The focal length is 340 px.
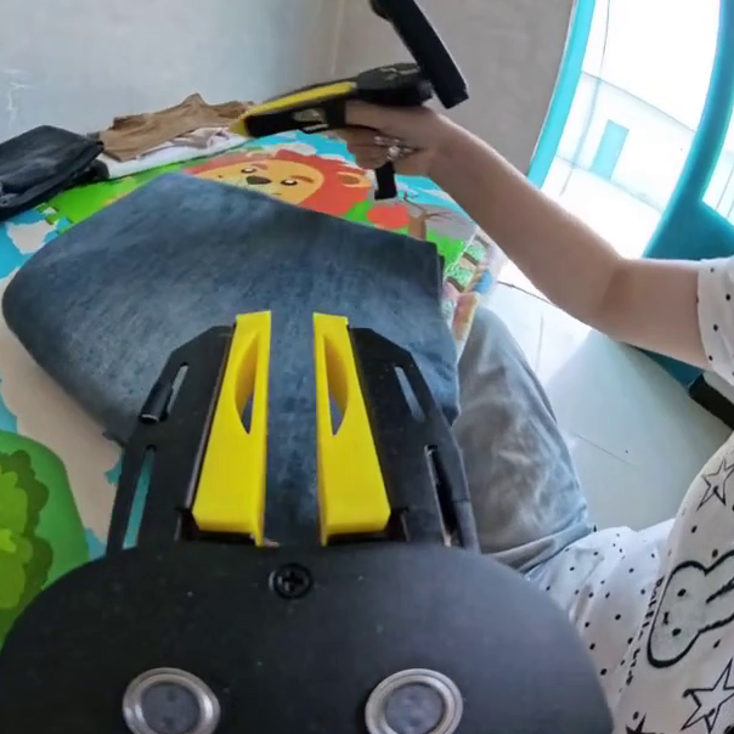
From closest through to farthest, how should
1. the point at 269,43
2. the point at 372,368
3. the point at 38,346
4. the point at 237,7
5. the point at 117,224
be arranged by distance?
the point at 372,368
the point at 38,346
the point at 117,224
the point at 237,7
the point at 269,43

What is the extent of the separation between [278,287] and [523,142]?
176.0 cm

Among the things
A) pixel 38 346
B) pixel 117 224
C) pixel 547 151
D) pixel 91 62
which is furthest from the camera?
pixel 547 151

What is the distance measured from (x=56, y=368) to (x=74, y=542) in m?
0.14

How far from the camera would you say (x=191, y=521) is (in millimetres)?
62

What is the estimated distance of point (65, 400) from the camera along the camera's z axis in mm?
227

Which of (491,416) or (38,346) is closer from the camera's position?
(38,346)

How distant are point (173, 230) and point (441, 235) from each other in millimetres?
424

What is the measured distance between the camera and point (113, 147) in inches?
20.66

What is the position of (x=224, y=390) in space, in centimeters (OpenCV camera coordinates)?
(-3.8, 0.7, 8.6)

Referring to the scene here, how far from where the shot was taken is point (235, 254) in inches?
11.81

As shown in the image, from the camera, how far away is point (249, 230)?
1.084ft

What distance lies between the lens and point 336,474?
74 millimetres

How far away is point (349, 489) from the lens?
2.82 inches

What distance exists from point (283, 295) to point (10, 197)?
573 mm

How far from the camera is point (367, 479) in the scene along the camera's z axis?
74mm

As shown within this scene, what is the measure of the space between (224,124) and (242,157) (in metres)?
0.14

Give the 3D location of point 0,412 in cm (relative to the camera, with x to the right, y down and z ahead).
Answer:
(-32.5, 6.0, 19.3)

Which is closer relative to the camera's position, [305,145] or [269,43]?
[305,145]

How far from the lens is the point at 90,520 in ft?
0.60

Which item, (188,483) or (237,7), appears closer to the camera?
(188,483)

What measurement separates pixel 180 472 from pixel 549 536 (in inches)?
21.61

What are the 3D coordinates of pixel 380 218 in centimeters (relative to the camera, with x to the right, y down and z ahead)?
(3.0, -24.9, 54.3)
